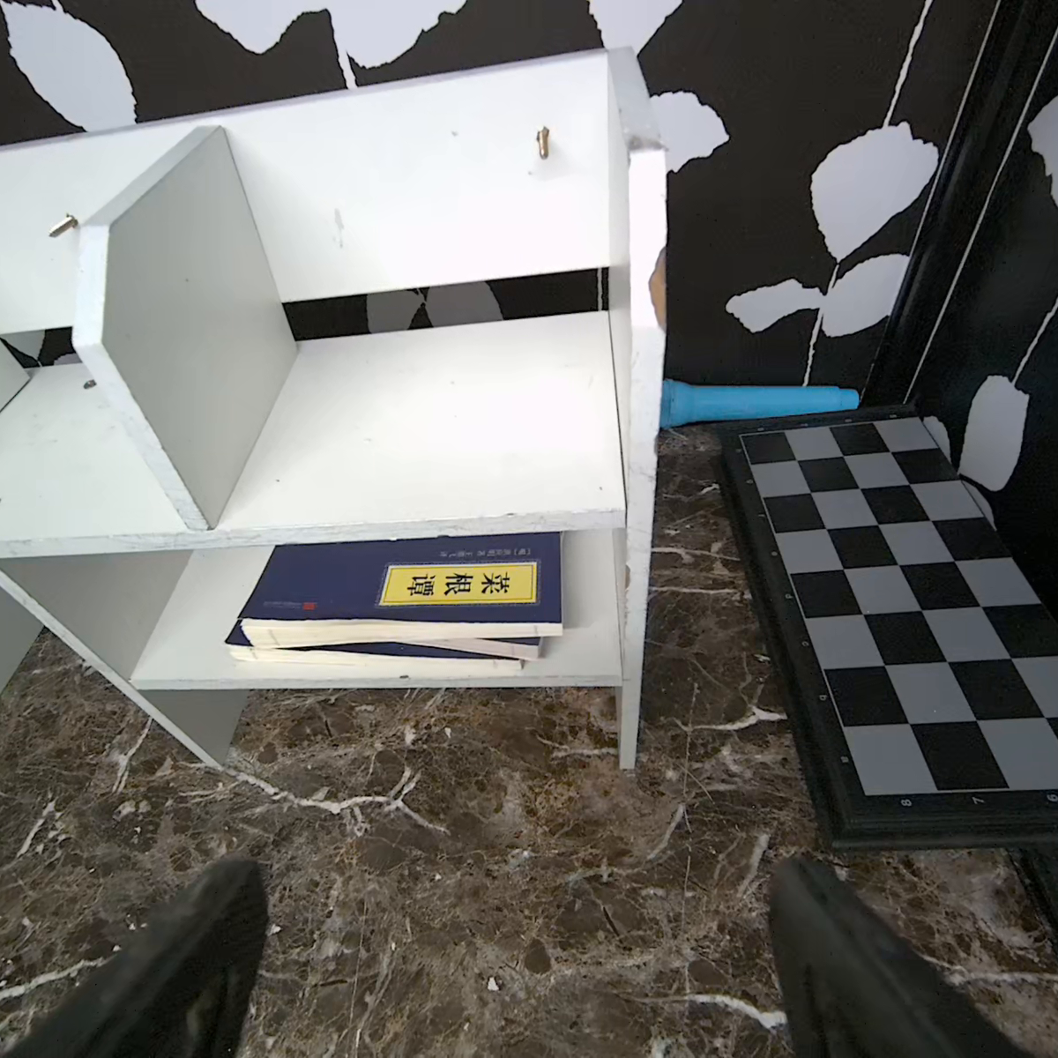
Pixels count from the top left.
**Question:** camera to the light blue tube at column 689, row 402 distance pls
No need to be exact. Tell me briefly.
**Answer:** About 625 mm from the camera.

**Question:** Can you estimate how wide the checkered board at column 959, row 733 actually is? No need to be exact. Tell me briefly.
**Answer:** Something like 204 mm.

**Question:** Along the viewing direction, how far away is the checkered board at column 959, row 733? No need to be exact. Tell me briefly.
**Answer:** Estimated at 369 mm.

